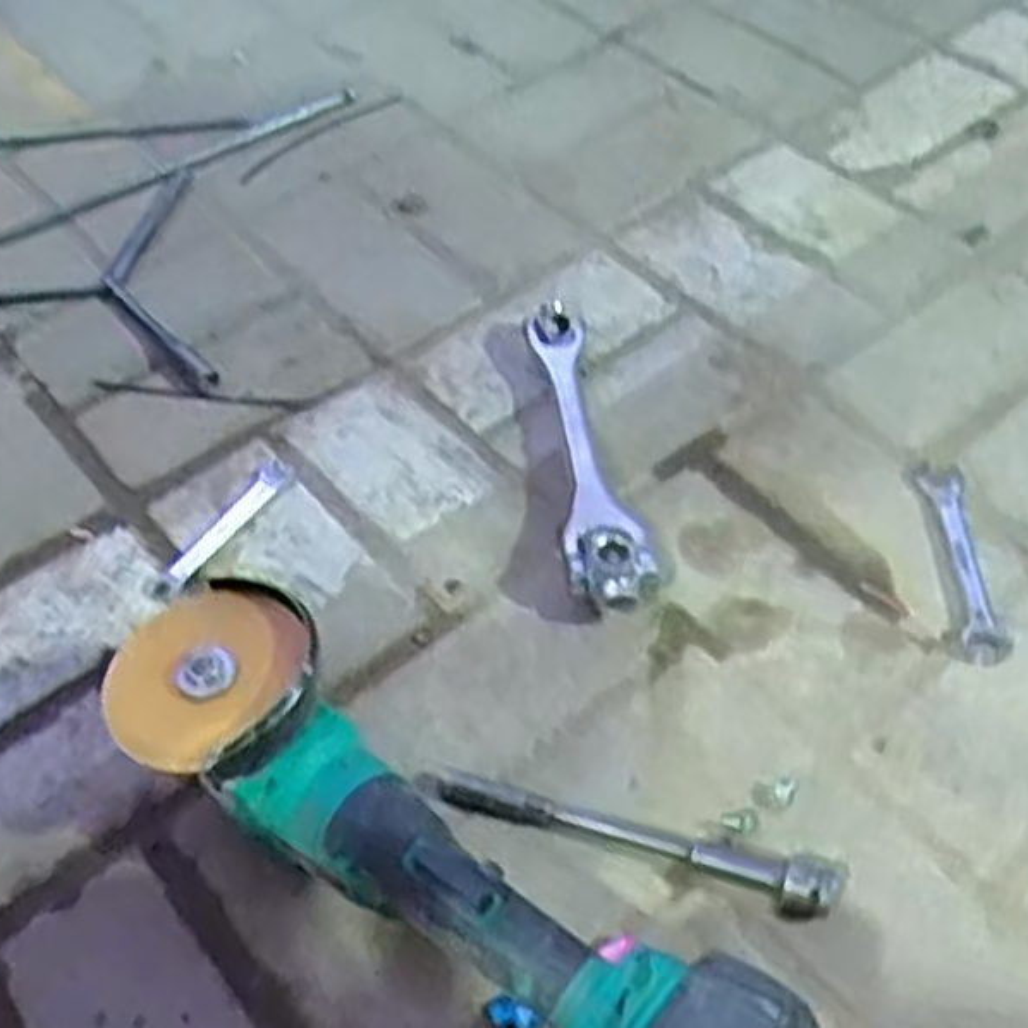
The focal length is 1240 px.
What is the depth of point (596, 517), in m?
0.76
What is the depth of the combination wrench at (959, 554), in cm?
74.0
